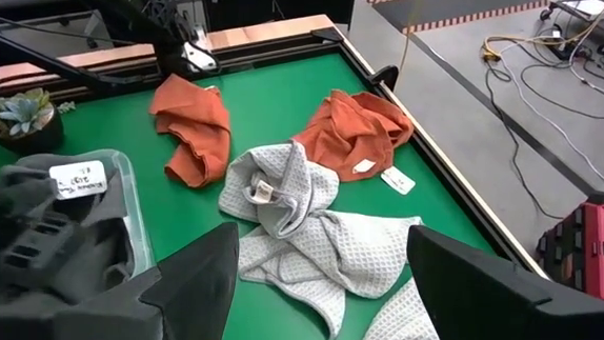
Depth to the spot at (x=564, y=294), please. 0.064 metres
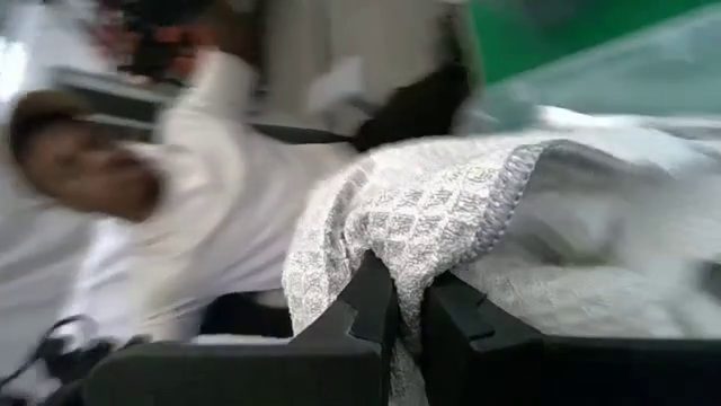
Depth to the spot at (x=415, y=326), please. 0.087 metres
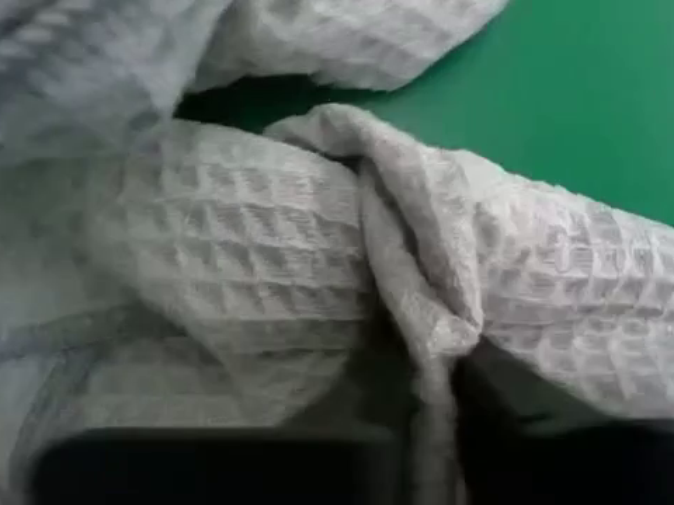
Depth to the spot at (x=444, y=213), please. 0.085 metres
